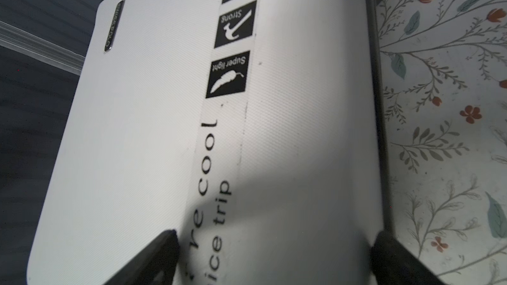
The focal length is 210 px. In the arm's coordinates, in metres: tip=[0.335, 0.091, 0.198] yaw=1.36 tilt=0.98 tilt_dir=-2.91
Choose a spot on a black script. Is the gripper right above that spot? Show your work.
Black script: at (203, 187)
Where the gripper would land: (273, 243)
Gap right in the image ≈ -0.027 m
Gap up in the image ≈ 0.023 m
Image right, in the arm's axes = (cos(yaw), sin(yaw)) = (cos(1.36), sin(1.36)) = (0.209, 0.978)
Image up, in the arm's axes = (-sin(yaw), cos(yaw)) = (-0.978, 0.209)
Move = gap right · image right + gap up · image up = -0.027 · (0.209, 0.978) + 0.023 · (-0.978, 0.209) = (-0.028, -0.022) m
New position = tip + move = (0.335, 0.091) + (-0.028, -0.022) = (0.307, 0.069) m
Length of the move = √((-0.028)² + (-0.022)²) = 0.036 m
Lined up (within 0.02 m)? 0.036 ≥ 0.02, so no
